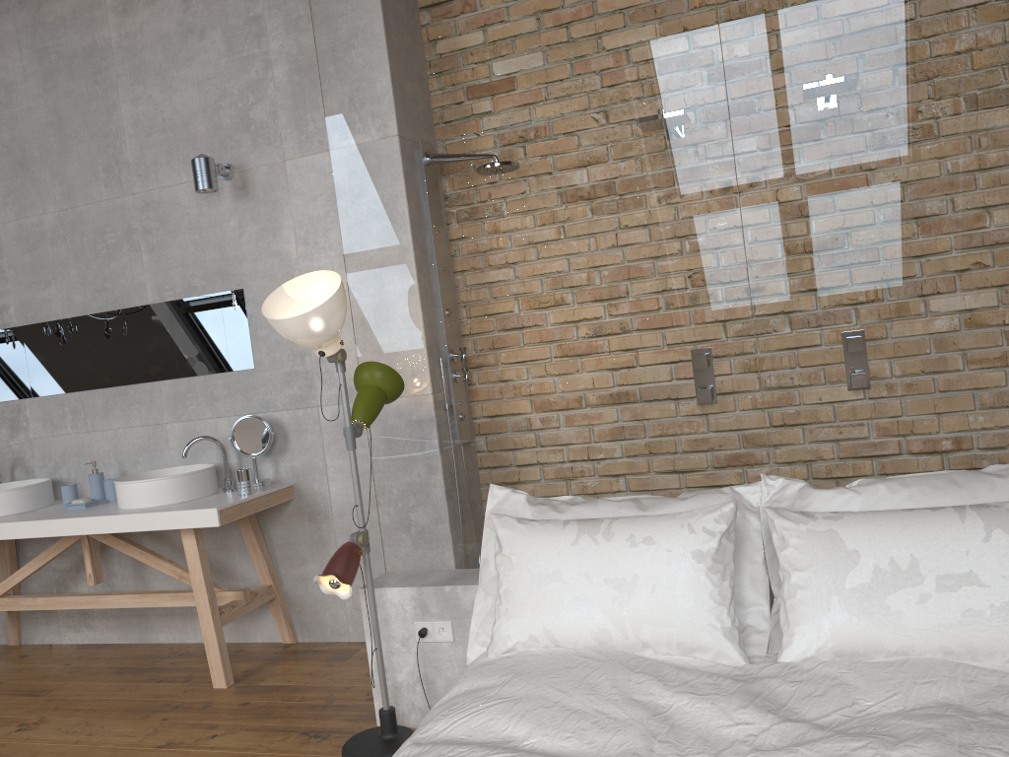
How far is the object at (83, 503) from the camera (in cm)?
413.1
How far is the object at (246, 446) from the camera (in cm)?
402.0
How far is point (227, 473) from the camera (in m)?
4.005
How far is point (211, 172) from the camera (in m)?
3.925
